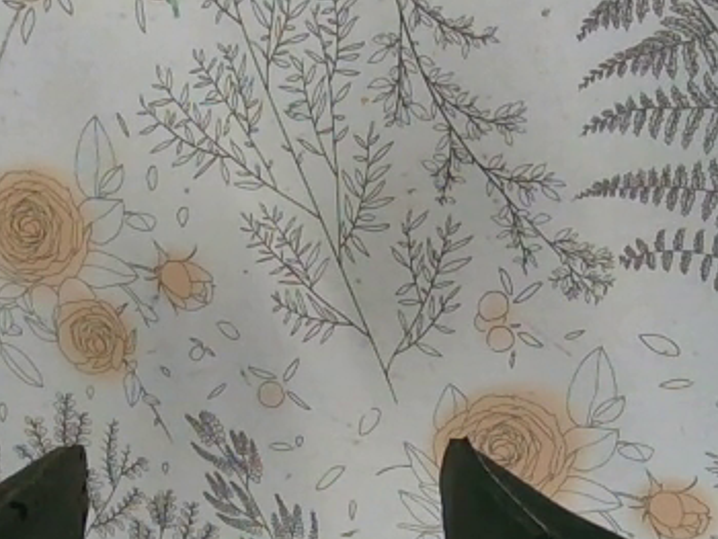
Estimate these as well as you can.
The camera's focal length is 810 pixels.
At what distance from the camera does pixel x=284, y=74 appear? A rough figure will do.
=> 0.25 metres
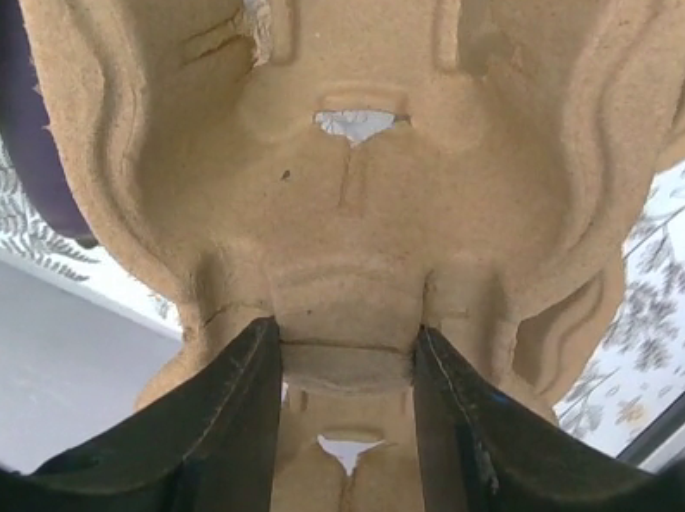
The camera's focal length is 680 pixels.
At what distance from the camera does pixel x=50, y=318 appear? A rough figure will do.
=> 0.37 metres
